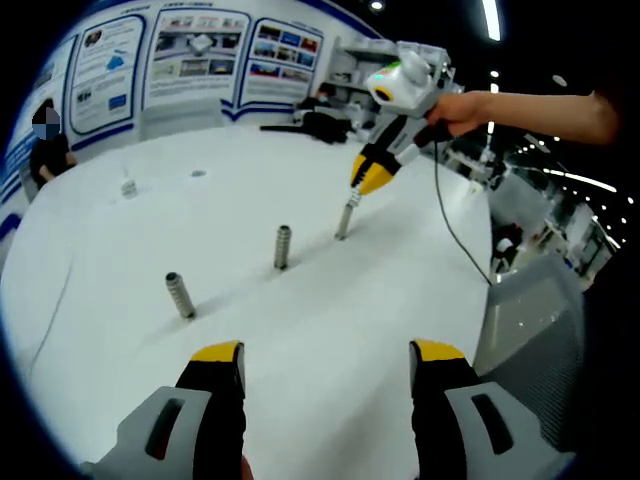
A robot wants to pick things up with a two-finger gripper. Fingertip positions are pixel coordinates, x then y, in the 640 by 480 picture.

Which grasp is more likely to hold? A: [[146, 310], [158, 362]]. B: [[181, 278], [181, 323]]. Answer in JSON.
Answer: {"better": "B", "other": "misses"}

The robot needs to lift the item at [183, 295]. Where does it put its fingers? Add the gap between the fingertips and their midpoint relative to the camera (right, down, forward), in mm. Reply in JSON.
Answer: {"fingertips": [[166, 300], [198, 301]], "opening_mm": 33, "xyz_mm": [-127, 50, 155]}

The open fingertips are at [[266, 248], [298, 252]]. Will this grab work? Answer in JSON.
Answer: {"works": true}

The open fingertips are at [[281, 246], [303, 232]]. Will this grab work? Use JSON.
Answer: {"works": false, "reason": "finger_hits_object"}

